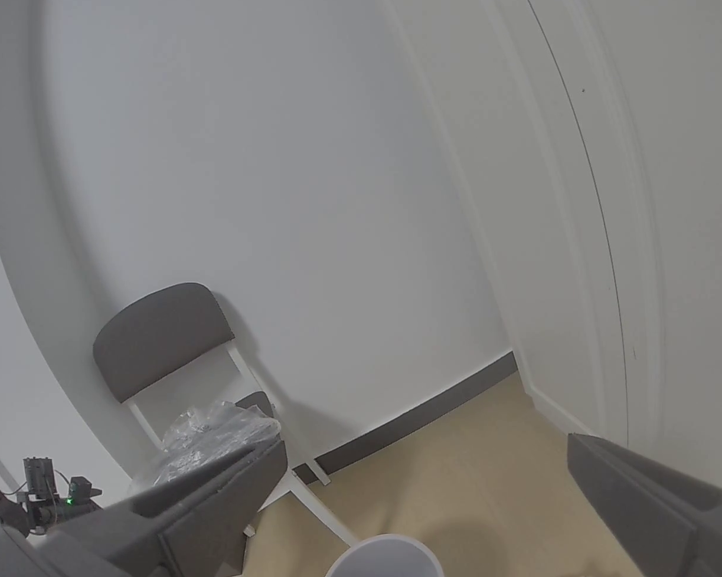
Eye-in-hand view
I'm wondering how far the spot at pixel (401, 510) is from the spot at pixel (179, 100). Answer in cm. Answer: ~129.7 cm.
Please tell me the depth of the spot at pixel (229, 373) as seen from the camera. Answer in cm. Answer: ~88.7 cm.
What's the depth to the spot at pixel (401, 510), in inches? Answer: ~29.0 in.
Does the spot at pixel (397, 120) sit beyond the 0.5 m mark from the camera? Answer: Yes.
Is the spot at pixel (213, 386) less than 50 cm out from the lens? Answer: No.
